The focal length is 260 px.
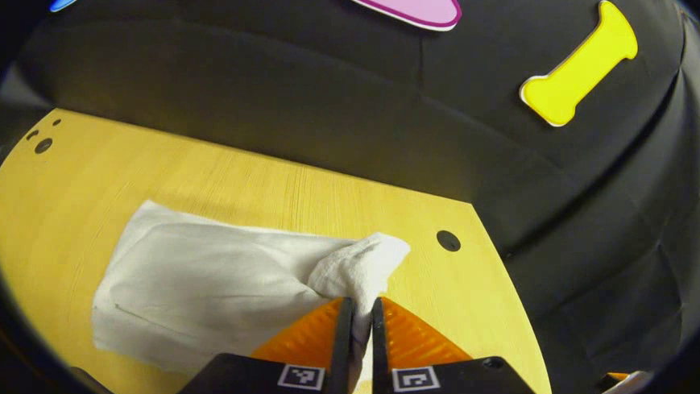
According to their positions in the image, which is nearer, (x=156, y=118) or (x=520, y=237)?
(x=156, y=118)

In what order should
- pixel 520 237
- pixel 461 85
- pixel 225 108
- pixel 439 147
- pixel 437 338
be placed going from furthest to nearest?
1. pixel 520 237
2. pixel 439 147
3. pixel 225 108
4. pixel 461 85
5. pixel 437 338

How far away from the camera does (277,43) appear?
0.245 m

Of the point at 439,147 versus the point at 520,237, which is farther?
the point at 520,237

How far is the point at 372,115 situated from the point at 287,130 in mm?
136

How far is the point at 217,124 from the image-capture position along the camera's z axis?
1.215ft

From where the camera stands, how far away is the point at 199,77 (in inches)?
10.95

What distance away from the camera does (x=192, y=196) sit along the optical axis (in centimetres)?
34.8

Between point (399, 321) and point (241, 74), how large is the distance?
0.347 m

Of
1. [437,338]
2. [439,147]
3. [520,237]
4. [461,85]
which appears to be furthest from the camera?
[520,237]

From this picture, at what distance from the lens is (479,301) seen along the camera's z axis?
392mm

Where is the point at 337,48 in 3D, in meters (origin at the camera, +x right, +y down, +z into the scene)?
(-0.018, -0.195, 0.254)

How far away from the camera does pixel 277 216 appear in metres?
0.384

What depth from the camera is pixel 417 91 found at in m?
0.305

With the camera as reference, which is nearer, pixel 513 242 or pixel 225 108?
pixel 225 108

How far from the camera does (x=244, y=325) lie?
0.188m

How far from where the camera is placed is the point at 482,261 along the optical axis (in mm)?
466

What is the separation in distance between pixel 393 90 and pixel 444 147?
0.493ft

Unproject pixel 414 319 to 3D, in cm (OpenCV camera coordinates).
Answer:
(3.0, 6.9, 11.1)

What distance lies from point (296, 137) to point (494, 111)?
0.314m

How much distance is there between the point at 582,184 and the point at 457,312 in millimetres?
507

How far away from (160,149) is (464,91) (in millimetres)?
526

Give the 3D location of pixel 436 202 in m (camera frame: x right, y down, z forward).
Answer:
(0.192, 0.015, 0.551)
